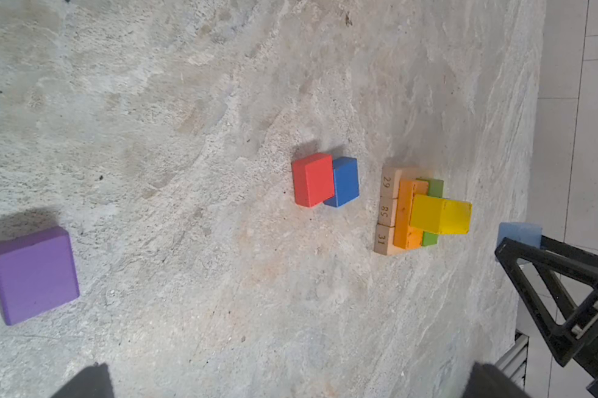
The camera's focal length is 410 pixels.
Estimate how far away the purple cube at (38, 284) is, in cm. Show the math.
True size ≈ 3.2 cm
Endpoints: (24, 236), (46, 311)
Apparent size = sqrt((46 - 24)^2 + (311 - 236)^2) = 78 px
Distance = focal length * true size / apparent size = 410 * 3.2 / 78 = 16.8 cm
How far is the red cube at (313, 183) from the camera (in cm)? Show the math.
True size ≈ 3.4 cm
Endpoints: (311, 155), (315, 205)
Apparent size = sqrt((315 - 311)^2 + (205 - 155)^2) = 50 px
Distance = focal length * true size / apparent size = 410 * 3.4 / 50 = 27.9 cm
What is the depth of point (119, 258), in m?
0.216
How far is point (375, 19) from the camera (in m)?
0.353
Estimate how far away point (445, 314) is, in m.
0.509
